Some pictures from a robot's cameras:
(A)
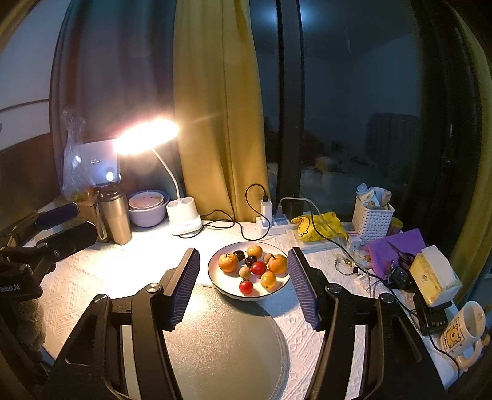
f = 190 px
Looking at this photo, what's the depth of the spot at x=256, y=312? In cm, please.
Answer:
30.0
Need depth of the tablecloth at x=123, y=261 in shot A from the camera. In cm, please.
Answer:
40.1
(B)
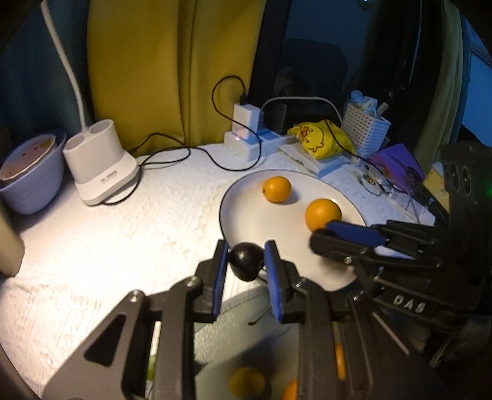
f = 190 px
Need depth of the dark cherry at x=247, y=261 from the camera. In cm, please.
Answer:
11.2
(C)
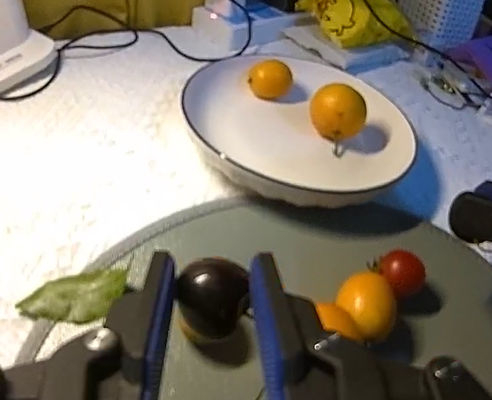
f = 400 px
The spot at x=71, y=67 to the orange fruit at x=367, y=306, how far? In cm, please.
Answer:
32.2
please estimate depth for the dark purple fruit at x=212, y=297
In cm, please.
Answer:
11.8
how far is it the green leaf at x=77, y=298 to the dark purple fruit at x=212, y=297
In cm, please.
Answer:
9.6
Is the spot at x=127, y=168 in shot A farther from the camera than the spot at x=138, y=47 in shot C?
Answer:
yes
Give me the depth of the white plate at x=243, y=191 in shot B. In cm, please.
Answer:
22.9
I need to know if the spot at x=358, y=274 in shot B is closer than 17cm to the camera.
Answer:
yes
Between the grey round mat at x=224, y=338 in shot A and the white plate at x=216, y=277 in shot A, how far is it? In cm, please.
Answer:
14.0
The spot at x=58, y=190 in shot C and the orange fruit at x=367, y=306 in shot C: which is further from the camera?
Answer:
spot at x=58, y=190 in shot C
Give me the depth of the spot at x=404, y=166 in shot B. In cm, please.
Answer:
34.2
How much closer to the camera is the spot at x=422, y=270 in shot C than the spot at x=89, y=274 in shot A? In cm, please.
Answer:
13.4
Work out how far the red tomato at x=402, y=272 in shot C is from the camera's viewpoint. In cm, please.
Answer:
19.7
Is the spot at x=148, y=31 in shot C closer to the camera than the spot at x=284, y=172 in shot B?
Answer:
no
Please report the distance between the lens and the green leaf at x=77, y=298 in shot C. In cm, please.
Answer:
17.9
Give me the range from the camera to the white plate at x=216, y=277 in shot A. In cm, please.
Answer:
37.0
